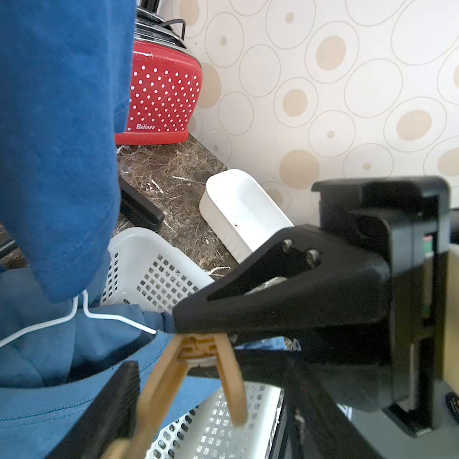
Where does the beige clothespin located at (190, 351) sit laterally compared with the fingertips, in cm? No need to be exact.
Left 1 cm.
how far is the beige clothespin located at (190, 351) in front of gripper along the direction its pointing
Use cm. No need to be exact.
1 cm.
